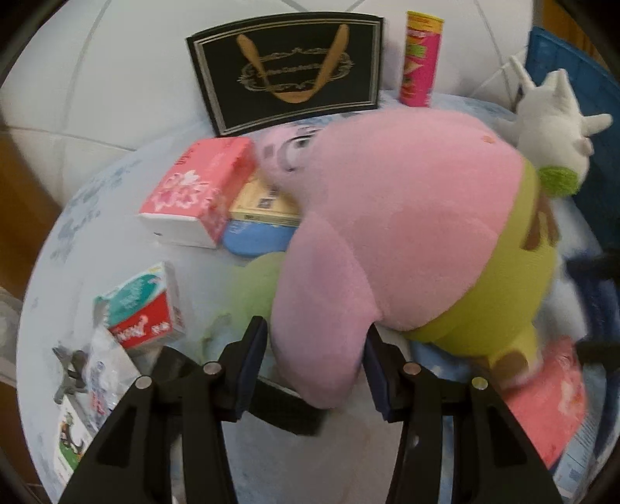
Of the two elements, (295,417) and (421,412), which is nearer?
(421,412)

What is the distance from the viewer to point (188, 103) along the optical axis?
342 mm

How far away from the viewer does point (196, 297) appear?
0.18m

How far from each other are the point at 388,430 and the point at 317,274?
121mm

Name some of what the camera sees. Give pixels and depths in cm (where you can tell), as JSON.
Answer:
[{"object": "black gift bag", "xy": [287, 70], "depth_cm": 24.9}, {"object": "round table", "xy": [341, 465]}, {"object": "pink plush toy", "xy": [407, 233]}]

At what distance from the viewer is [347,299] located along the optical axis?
0.09m

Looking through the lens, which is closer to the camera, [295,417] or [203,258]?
[295,417]

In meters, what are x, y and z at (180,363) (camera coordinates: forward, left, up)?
(0.133, 0.087, -0.069)

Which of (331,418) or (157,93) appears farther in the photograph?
(157,93)

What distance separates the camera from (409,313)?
9.3 centimetres

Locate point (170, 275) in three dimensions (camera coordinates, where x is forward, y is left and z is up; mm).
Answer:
(187, 124, -13)

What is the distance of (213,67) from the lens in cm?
21.1

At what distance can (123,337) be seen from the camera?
0.473 feet

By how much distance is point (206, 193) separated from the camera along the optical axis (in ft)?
0.57

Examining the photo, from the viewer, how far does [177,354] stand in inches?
5.40

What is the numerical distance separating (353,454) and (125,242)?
312 mm

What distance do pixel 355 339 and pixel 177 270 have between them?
0.580 ft

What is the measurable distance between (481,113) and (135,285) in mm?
708
